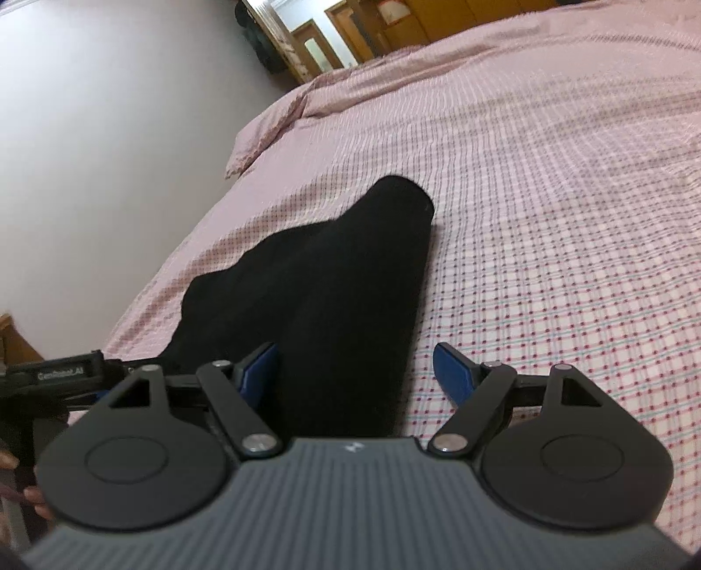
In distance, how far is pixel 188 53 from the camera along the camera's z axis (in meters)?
1.799

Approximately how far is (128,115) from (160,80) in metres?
0.393

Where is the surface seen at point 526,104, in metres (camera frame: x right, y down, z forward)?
(0.193, -0.193, 0.297)

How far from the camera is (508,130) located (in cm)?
28.2

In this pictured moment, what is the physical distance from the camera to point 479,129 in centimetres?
31.2

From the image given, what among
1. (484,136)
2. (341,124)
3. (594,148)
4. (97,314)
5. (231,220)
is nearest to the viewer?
(594,148)

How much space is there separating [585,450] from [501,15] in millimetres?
2731

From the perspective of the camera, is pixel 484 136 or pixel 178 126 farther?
pixel 178 126

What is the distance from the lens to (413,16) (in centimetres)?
193.6

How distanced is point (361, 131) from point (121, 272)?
59.32 inches

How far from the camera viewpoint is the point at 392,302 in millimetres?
150

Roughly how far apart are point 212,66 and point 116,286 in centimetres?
182.6

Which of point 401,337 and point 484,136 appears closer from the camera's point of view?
point 401,337

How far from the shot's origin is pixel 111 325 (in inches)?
50.70

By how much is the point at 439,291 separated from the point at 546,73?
41.1cm

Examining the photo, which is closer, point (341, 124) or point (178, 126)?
point (341, 124)

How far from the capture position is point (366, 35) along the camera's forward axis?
2.359 meters

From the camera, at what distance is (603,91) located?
0.235 m

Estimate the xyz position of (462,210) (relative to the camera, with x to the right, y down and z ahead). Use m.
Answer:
(0.081, -0.049, 0.236)

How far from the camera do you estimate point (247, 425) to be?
63 mm

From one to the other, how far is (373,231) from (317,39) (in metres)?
3.867

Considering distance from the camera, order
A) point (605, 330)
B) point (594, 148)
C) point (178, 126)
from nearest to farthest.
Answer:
point (605, 330), point (594, 148), point (178, 126)

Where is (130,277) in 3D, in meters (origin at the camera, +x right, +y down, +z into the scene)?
(-1.189, 0.012, 1.421)
